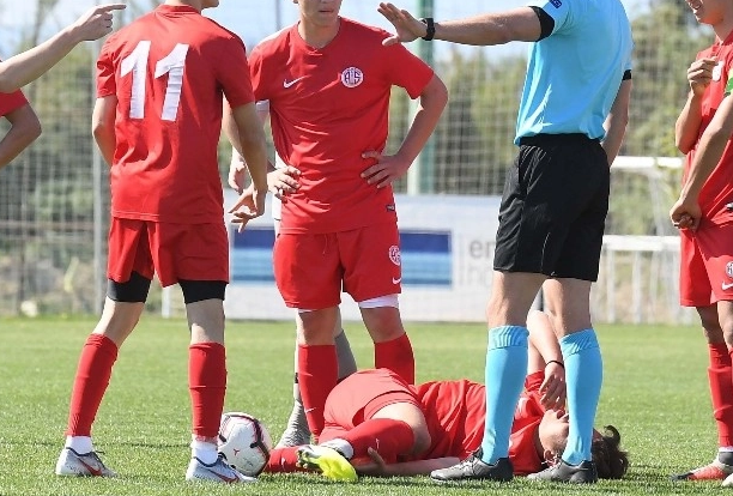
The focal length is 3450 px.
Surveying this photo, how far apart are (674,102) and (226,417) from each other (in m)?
49.1

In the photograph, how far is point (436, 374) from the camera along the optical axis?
2441cm

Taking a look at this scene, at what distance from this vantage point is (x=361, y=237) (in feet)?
46.6

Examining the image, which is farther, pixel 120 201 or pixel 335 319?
pixel 335 319

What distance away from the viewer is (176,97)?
1205cm

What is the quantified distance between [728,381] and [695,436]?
9.09ft

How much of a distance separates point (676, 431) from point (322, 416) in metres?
3.34

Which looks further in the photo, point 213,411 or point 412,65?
point 412,65

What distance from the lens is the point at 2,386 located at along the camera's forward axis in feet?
68.3

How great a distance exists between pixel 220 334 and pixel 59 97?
3691cm

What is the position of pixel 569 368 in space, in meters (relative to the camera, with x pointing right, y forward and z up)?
(0.74, 12.61, -0.44)

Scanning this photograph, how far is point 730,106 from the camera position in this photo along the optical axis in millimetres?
12788

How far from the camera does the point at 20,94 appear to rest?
14295mm

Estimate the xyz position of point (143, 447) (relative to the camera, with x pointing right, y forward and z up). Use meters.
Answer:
(-0.94, 14.44, -0.84)

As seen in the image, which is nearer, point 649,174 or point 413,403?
point 413,403

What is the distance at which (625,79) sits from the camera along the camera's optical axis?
43.4ft

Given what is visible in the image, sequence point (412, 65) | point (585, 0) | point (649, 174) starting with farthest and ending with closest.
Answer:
point (649, 174)
point (412, 65)
point (585, 0)

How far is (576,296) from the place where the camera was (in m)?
12.6

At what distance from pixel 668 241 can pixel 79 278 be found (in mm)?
7740

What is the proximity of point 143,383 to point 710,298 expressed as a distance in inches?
338

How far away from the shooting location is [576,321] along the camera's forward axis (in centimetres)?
1264

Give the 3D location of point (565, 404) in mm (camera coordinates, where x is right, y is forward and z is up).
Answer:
(792, 13724, -621)

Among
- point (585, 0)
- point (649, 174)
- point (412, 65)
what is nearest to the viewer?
point (585, 0)
